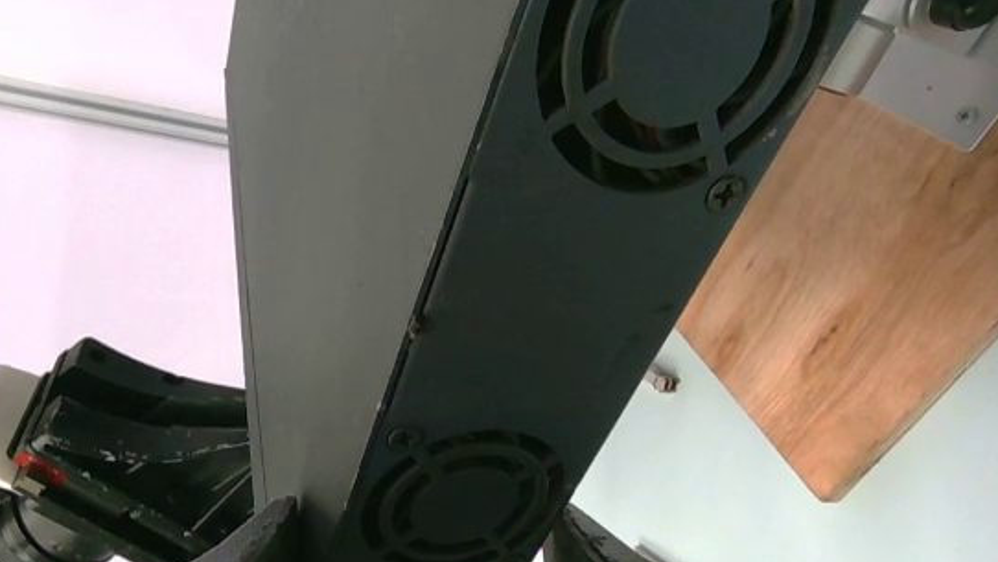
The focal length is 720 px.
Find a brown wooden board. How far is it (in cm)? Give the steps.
Pixel: (858, 286)
Edges: (772, 440), (949, 147)
Apparent size = sqrt((949 - 772)^2 + (440 - 147)^2) = 342 px
Physical size ≈ 16.9 cm
Depth = focal length * physical size / apparent size = 720 * 16.9 / 342 = 35.6 cm
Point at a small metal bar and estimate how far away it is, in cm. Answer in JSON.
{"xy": [58, 102], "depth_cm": 89.5}
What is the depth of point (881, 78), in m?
0.363
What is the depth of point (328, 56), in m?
0.168
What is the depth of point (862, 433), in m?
0.364
